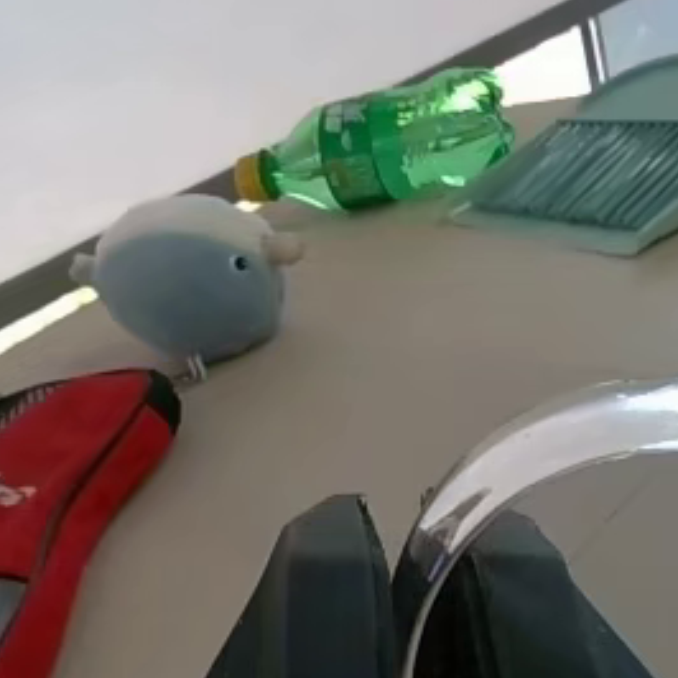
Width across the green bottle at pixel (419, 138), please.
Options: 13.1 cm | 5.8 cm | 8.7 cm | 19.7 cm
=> 5.8 cm
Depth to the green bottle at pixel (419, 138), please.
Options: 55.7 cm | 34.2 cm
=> 55.7 cm
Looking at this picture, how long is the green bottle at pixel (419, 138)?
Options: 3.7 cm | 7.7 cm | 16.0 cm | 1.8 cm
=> 16.0 cm
